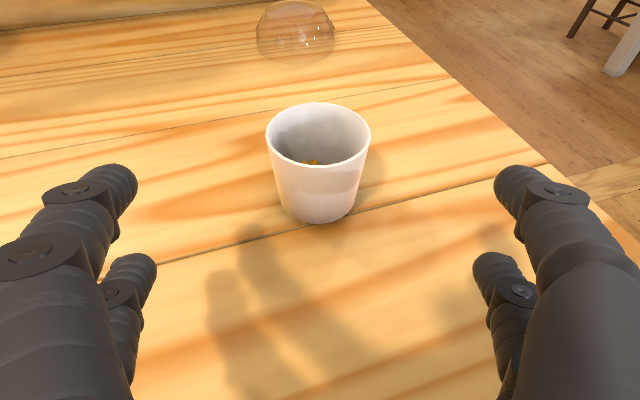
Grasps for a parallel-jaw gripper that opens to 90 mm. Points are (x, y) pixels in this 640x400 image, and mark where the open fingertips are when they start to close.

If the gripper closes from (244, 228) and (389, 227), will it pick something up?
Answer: No

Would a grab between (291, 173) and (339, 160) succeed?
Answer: No

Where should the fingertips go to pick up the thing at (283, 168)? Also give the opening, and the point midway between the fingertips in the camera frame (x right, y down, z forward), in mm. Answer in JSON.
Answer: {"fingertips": [[253, 169], [381, 171]], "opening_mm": 81, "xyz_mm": [-2, -18, 227]}

